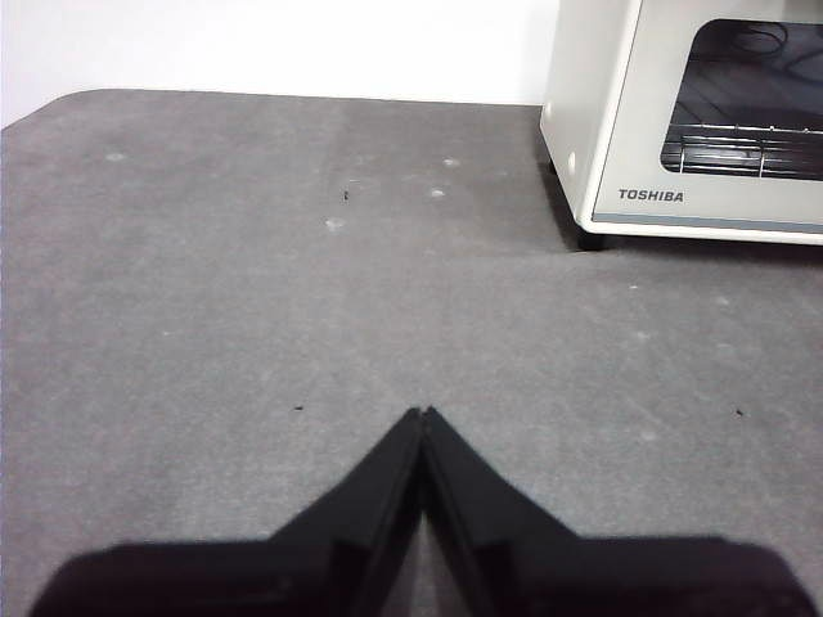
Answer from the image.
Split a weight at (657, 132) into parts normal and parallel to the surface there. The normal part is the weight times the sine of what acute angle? 1 degree.
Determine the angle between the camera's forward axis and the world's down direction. 54 degrees.
